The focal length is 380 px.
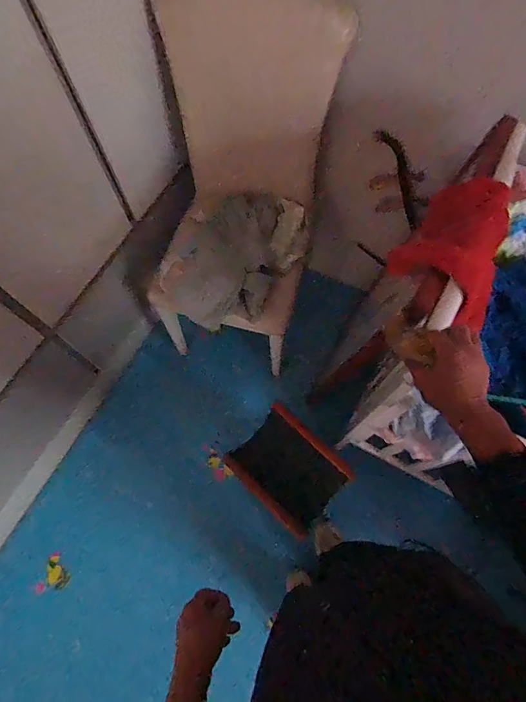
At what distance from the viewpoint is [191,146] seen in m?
1.071

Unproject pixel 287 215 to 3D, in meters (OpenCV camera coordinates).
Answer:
(0.072, -0.395, 1.118)

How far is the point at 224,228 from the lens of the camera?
3.745 ft

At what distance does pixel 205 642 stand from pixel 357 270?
97.6cm

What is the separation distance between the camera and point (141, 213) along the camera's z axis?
116.3 centimetres

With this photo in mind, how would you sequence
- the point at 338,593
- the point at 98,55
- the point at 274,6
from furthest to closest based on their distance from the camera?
the point at 98,55 → the point at 274,6 → the point at 338,593

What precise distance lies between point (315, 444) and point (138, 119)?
40.96 inches

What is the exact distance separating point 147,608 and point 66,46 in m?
1.212

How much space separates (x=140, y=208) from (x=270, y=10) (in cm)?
58.9

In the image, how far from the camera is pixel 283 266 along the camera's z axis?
1.152 meters

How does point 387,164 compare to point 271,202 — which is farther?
point 271,202

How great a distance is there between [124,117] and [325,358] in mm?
879

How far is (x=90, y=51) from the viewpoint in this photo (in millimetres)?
953

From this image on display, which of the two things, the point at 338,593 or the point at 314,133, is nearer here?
the point at 338,593

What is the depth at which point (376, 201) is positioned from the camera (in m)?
1.070

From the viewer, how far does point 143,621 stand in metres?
0.552

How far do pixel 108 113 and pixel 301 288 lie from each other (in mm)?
707

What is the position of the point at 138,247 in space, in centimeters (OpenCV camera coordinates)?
(-38.3, -31.7, 117.8)

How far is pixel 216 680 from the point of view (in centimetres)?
49.9

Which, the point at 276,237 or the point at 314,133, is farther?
the point at 276,237

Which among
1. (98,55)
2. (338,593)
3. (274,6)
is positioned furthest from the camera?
(98,55)

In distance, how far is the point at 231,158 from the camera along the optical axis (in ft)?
3.537

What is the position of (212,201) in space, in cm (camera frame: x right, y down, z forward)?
(-15.0, -44.4, 114.2)
